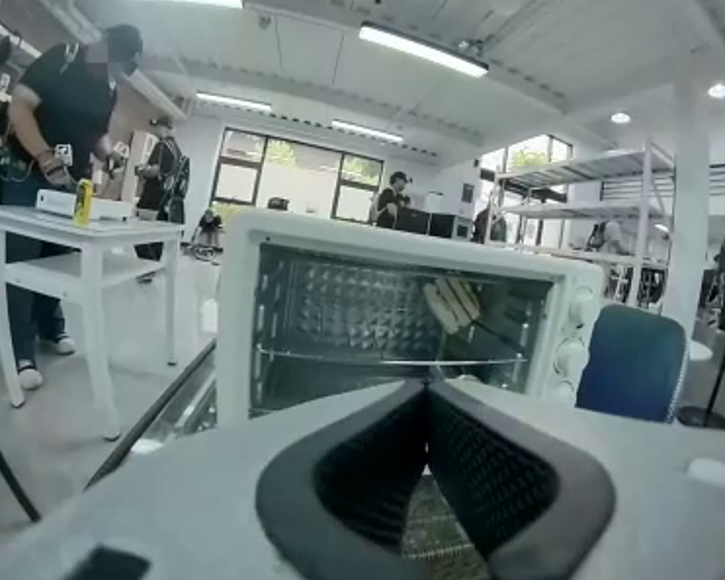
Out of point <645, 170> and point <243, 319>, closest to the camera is point <243, 319>.
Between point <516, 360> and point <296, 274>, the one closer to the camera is point <516, 360>.
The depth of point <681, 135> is 1.3 m.
